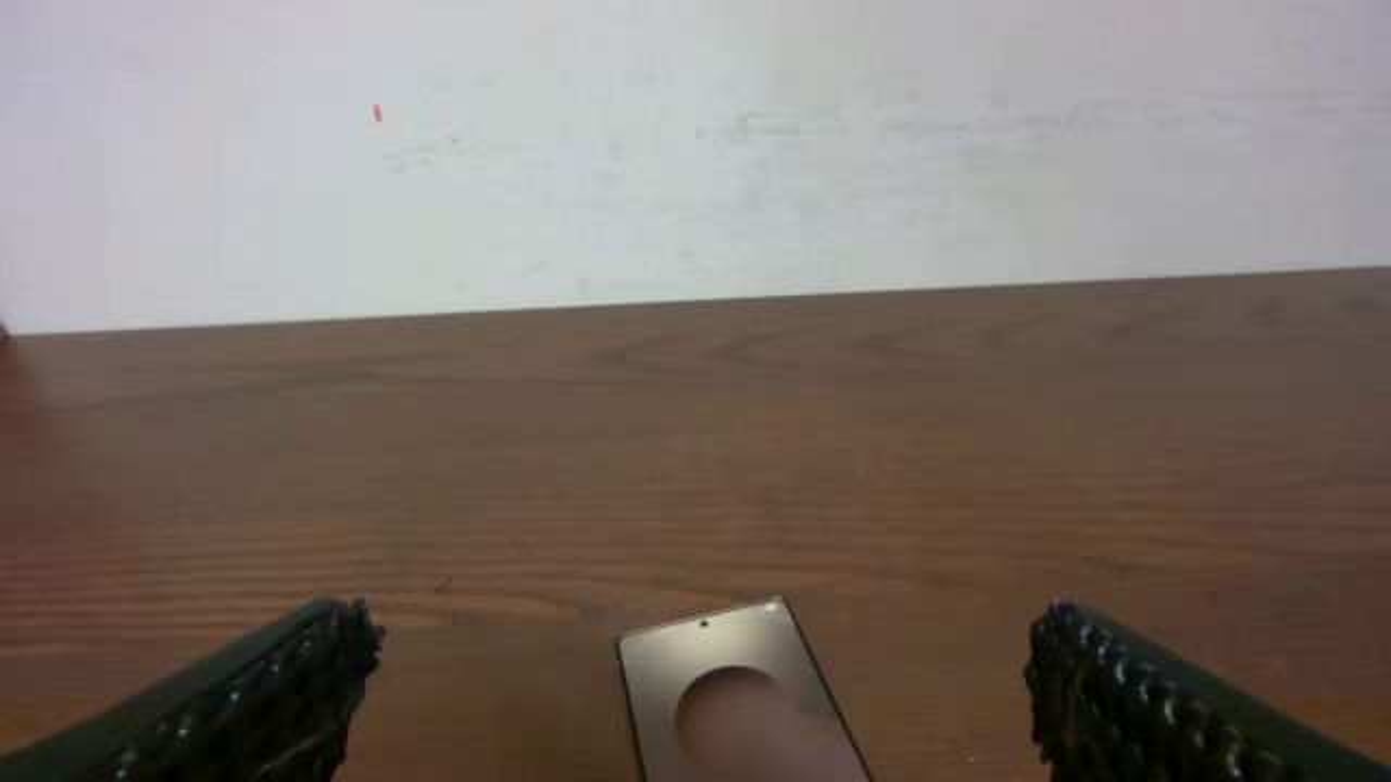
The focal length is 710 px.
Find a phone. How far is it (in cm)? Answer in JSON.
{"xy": [731, 704], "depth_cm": 27.1}
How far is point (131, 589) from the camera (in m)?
0.335
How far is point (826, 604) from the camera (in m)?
0.319
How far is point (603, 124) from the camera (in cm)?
54.4
